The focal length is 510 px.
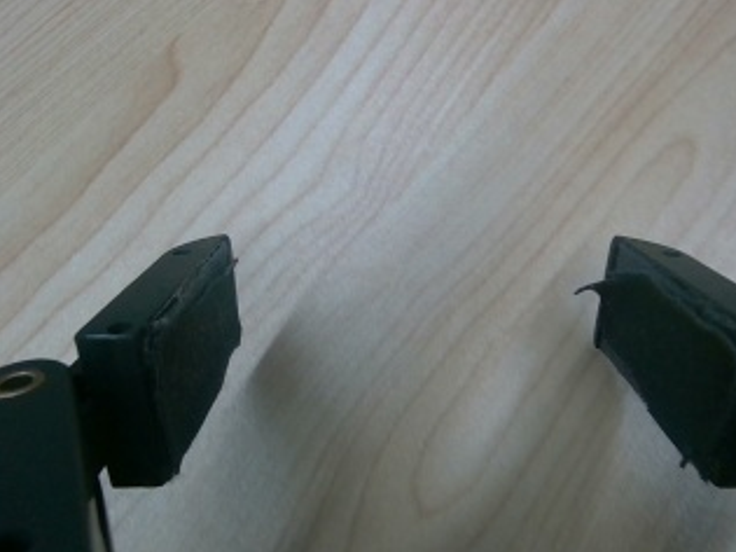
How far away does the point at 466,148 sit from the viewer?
0.126 meters

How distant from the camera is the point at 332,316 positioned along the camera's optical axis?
4.47 inches

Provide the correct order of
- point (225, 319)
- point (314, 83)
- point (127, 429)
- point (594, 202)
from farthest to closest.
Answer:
point (314, 83)
point (594, 202)
point (225, 319)
point (127, 429)

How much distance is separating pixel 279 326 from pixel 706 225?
0.327 ft

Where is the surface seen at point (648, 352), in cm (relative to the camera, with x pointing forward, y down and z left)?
(8.1, 1.2, -4.6)

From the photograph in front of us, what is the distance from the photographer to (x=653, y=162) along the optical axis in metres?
0.120

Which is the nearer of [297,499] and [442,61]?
[297,499]

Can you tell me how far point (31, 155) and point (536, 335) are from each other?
0.139 m

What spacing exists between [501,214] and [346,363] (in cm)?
5.0

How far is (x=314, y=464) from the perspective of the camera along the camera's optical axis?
0.103m

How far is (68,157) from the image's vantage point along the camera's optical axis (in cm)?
13.7

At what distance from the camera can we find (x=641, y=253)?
84 mm

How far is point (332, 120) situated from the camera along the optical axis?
0.436ft

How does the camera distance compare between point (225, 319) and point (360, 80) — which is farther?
point (360, 80)

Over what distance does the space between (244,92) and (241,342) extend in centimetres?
7.0

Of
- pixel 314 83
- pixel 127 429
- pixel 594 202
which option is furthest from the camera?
pixel 314 83

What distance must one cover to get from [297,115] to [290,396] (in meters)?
0.073

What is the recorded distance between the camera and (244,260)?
12.1 centimetres

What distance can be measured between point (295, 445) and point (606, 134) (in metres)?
0.103

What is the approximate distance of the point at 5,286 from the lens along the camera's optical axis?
0.408 ft

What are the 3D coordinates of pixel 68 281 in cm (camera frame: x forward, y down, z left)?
(12.3, 0.1, 7.2)

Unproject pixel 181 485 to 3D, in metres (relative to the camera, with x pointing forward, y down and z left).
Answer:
(0.104, 0.043, 0.038)
